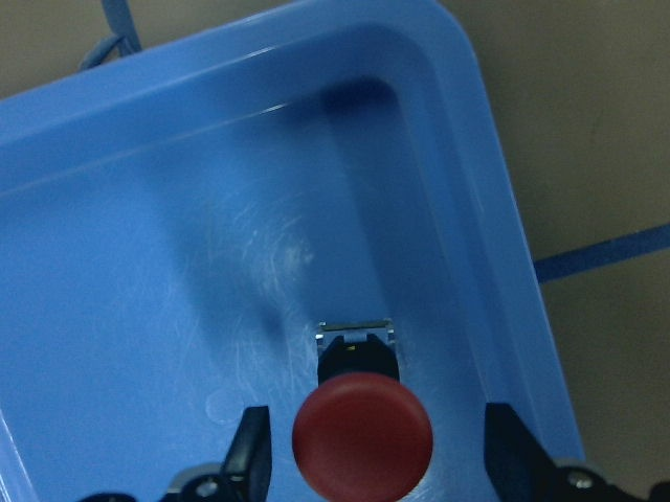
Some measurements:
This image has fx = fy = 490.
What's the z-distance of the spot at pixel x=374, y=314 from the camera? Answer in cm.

Approximately 20.1 cm.

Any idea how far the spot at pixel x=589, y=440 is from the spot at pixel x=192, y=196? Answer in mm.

Approximately 200 mm.

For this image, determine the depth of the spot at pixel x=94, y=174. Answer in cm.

Approximately 19.4 cm.

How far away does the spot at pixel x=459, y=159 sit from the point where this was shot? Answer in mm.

Approximately 172 mm.

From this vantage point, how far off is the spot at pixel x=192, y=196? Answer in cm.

Approximately 19.8 cm.

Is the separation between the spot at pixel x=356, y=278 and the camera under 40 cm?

Yes.

